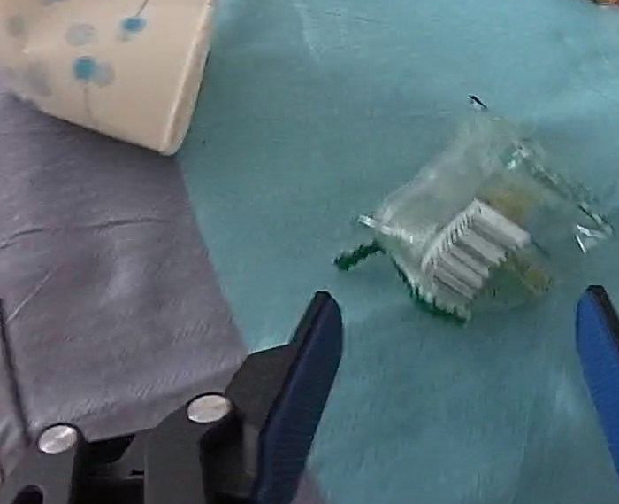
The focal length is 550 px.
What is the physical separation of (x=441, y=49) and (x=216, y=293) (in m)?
0.139

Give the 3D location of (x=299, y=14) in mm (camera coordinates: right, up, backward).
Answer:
(-7, 96, -209)

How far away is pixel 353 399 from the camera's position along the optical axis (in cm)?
12.5

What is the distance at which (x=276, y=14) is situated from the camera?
20.8cm

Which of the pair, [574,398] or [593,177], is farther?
[593,177]

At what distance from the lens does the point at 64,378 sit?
0.388ft

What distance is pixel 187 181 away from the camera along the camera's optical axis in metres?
0.156

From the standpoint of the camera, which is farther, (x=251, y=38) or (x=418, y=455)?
(x=251, y=38)

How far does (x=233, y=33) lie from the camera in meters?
0.197

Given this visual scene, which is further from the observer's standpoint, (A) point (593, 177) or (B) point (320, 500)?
(A) point (593, 177)

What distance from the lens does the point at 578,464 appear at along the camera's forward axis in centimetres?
11.4

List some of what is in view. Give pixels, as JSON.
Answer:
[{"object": "crumpled clear wrapper", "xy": [484, 233]}]

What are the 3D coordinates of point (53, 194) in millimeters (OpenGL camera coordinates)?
(-75, 13, -143)

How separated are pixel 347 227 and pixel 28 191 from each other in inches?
3.72

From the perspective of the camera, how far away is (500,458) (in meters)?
0.117

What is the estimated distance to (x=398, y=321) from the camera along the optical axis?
137mm

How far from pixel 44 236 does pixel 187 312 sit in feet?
0.151

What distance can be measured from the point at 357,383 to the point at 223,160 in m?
0.076
